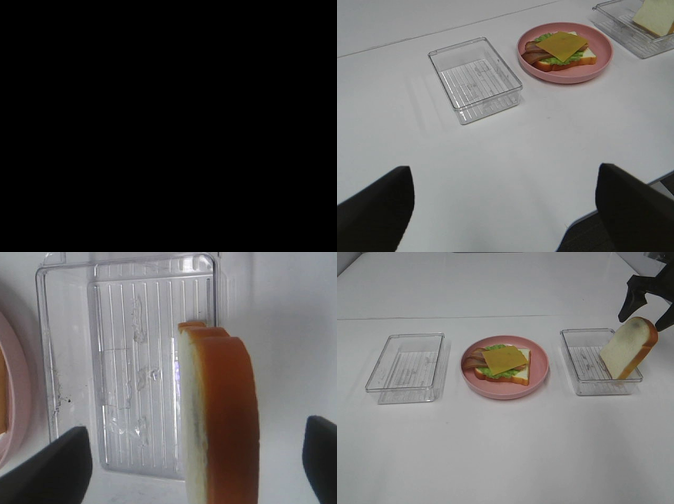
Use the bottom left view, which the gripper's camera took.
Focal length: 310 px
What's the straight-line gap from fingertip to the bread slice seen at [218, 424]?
0.7 inches.
